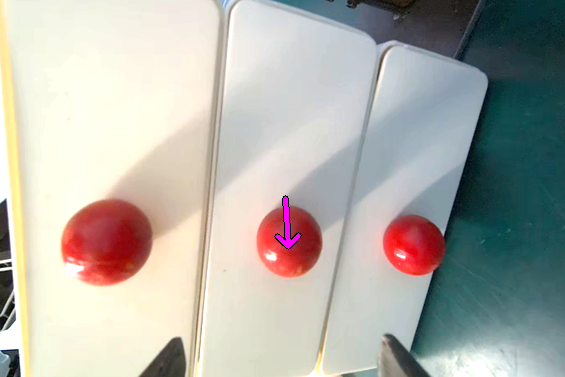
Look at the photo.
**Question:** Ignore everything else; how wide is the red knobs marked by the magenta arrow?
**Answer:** 0.031 meters

